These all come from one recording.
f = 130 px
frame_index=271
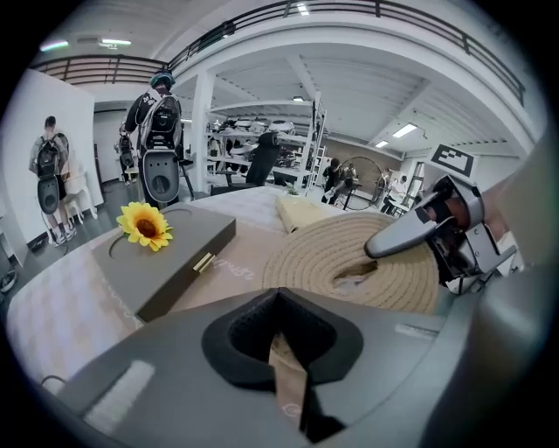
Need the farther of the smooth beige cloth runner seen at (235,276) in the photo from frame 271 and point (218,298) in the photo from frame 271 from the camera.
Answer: the smooth beige cloth runner seen at (235,276) in the photo from frame 271
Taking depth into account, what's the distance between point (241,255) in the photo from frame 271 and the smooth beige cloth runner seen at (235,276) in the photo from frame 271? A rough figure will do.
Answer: about 50 millimeters
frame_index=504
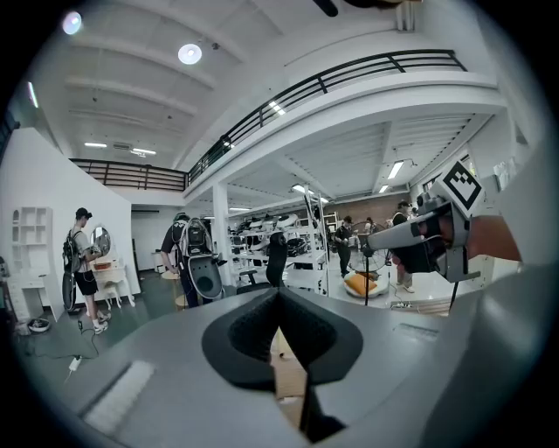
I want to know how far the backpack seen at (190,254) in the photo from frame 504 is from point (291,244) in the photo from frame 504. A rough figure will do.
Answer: about 1399 millimeters
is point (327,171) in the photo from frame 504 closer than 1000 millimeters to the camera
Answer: no
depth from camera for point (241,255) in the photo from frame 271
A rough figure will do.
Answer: about 251 millimeters
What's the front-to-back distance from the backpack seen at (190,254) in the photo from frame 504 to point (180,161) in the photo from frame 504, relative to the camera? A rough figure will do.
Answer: about 3598 millimeters
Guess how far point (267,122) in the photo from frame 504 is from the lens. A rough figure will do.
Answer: about 2183 millimeters
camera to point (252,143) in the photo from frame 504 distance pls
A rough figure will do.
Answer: about 1966 millimeters
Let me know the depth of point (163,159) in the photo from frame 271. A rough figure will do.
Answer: about 846 millimeters
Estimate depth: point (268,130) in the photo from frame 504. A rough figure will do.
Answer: about 1737 millimeters
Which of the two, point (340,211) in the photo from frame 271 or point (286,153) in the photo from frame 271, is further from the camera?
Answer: point (286,153) in the photo from frame 271
